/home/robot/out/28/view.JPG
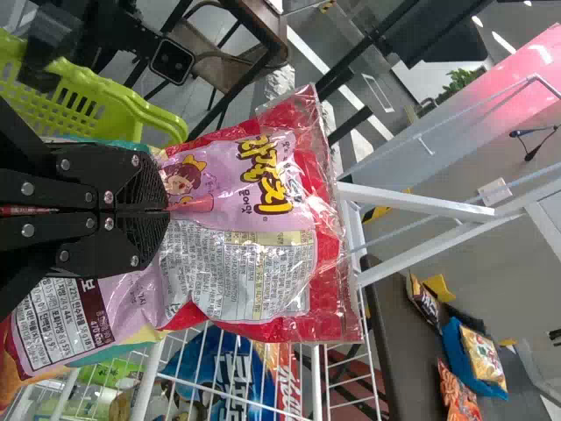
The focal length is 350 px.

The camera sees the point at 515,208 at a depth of forty-one centimetres.
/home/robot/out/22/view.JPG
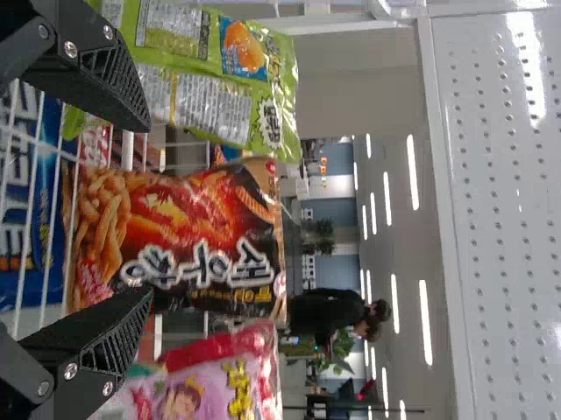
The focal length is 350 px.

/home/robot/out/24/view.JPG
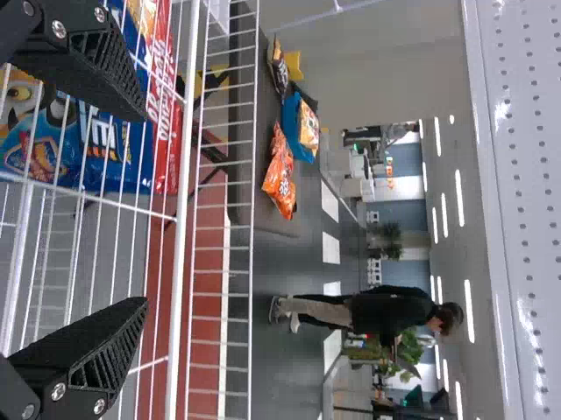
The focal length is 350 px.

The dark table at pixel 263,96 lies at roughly one hundred twenty-seven centimetres from the camera.
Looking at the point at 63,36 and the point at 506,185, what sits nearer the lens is the point at 63,36.
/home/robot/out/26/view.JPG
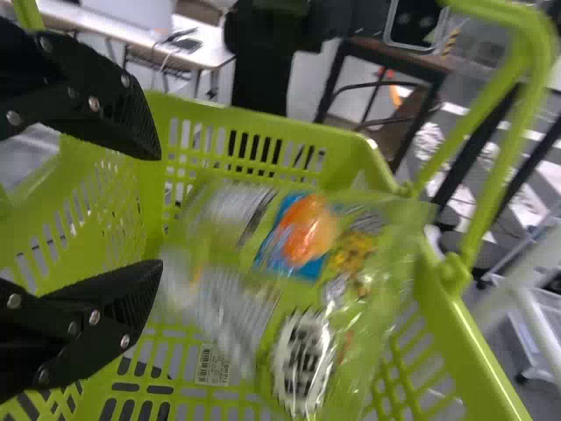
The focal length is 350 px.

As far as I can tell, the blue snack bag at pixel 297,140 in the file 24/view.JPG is one hundred forty-three centimetres from the camera.
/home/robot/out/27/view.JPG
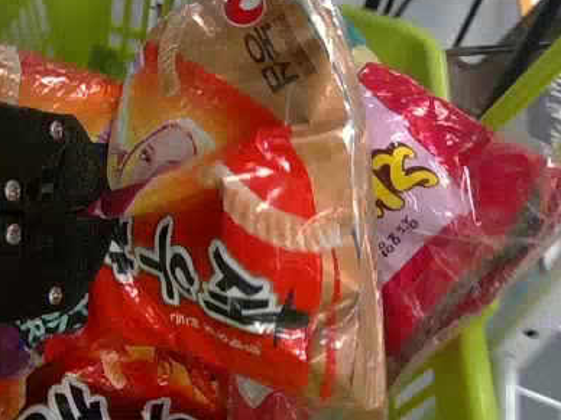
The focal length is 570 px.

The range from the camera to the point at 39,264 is fifteen centimetres.
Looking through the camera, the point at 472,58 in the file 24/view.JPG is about thirty-six centimetres away.
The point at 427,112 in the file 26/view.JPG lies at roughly one hundred ten centimetres from the camera.
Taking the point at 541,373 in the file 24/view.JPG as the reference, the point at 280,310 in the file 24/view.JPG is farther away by three hundred seven centimetres.
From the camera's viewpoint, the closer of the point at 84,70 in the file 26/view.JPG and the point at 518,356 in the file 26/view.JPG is the point at 84,70 in the file 26/view.JPG.
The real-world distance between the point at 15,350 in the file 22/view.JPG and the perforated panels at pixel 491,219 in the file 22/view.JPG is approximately thirty-eight centimetres.
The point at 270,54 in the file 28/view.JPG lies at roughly one hundred twenty-one centimetres from the camera.
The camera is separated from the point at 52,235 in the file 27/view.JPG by fifteen centimetres.
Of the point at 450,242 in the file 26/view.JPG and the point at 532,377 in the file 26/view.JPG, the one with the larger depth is the point at 450,242 in the file 26/view.JPG.
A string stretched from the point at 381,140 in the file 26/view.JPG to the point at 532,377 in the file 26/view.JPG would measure one hundred twenty centimetres.
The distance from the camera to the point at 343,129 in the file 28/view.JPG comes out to two hundred two centimetres.
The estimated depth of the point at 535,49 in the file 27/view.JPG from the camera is one hundred seven centimetres.
